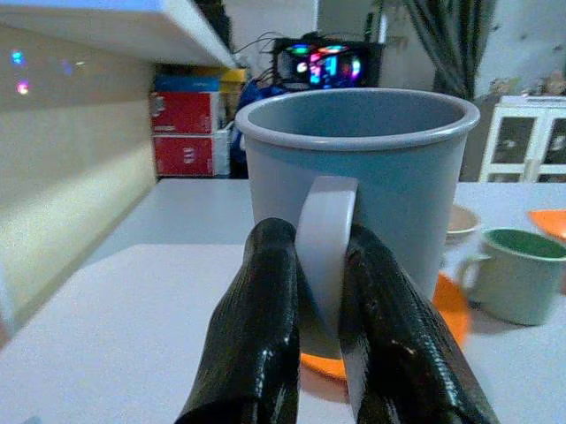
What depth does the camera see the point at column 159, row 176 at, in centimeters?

86.4 centimeters

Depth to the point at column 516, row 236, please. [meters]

0.397 meters

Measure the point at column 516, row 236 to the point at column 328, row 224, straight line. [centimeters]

40.0 centimeters

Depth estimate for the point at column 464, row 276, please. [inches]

15.7 inches

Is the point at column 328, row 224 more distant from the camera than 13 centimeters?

No

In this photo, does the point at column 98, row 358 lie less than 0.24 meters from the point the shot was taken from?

No

